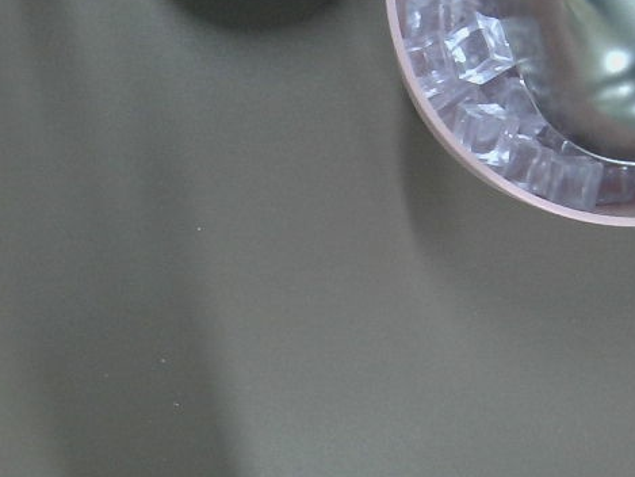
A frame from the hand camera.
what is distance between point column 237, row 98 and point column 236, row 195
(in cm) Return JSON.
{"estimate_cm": 5.4}
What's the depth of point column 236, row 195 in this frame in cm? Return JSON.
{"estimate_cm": 34.4}
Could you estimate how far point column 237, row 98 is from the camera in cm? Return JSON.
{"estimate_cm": 34.6}
